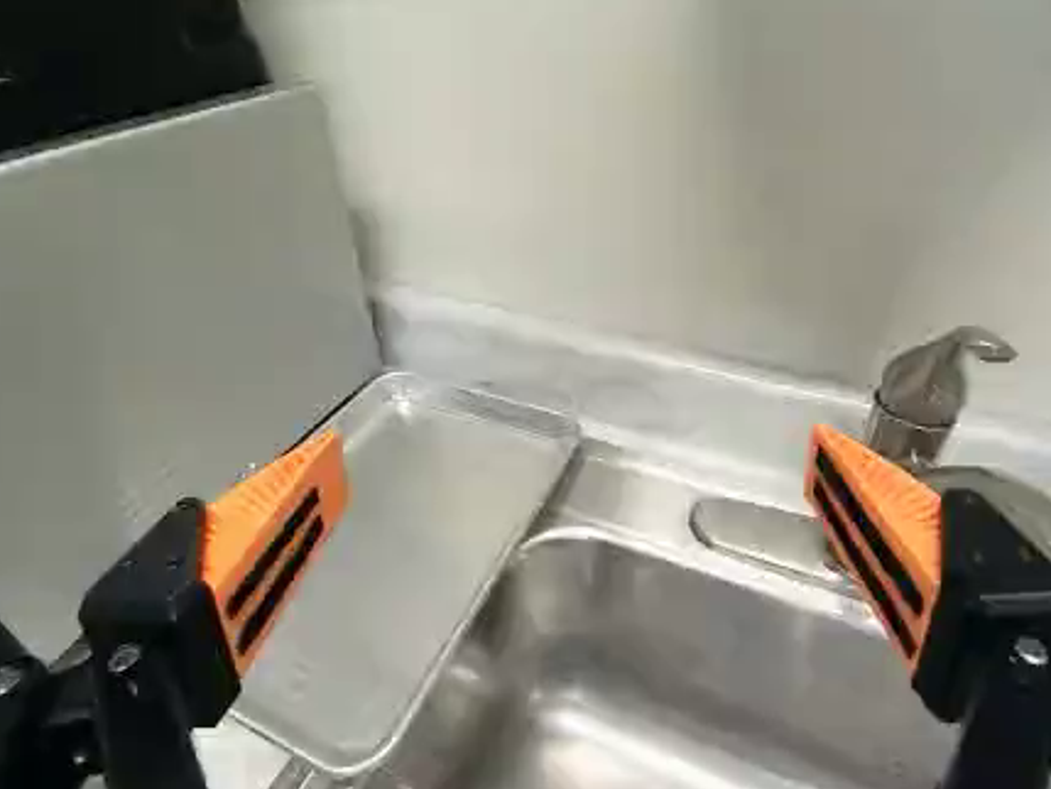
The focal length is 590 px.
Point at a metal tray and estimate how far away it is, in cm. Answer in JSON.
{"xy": [454, 469], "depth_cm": 54.2}
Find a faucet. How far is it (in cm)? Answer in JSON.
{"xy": [922, 395], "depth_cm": 35.5}
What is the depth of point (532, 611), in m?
0.489
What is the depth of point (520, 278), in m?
0.580
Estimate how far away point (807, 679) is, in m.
0.448
